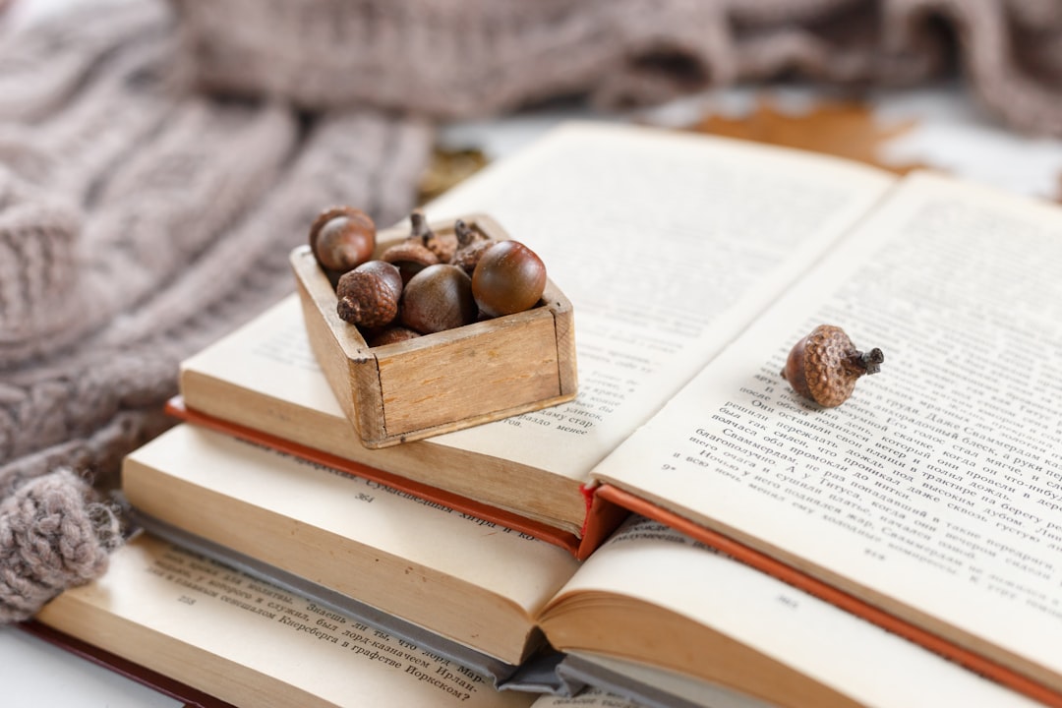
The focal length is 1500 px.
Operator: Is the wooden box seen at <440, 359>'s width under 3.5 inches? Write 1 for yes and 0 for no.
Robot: 1
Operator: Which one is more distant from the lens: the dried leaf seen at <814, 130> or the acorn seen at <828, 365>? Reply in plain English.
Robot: The dried leaf is deeper.
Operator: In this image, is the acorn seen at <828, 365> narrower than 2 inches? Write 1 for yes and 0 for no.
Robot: 1
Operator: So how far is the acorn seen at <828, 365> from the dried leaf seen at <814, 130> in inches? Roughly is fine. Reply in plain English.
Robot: Looks like 10 inches.
